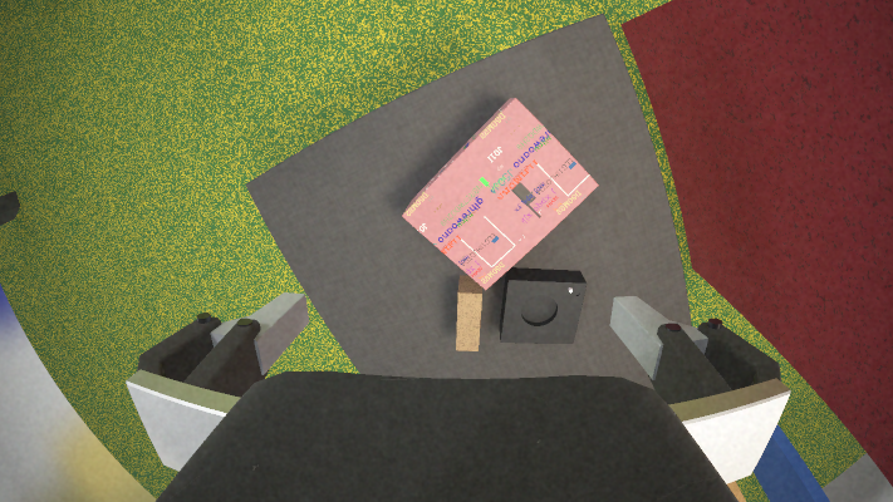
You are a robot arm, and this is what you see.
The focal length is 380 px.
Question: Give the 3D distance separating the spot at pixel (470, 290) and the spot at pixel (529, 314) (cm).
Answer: 9.6

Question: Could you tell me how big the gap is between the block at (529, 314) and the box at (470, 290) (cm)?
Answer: 3.1

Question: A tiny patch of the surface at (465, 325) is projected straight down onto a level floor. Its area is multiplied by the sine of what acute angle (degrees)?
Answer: 90

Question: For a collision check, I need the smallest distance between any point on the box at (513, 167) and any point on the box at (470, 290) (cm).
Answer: 1.7

